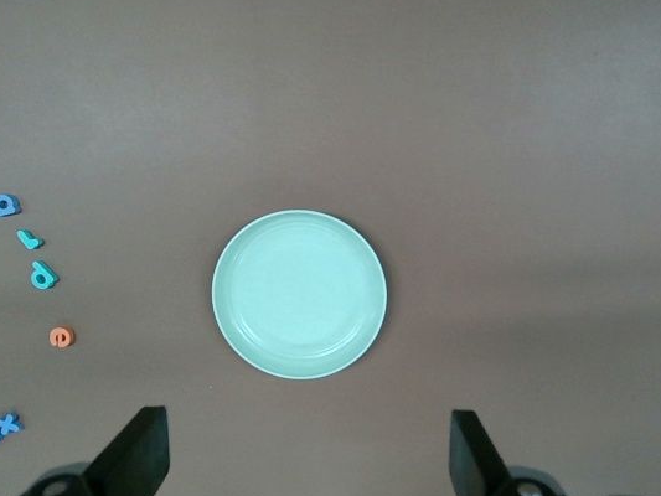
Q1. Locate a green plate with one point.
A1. 298,294

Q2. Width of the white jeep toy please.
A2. white jeep toy not found

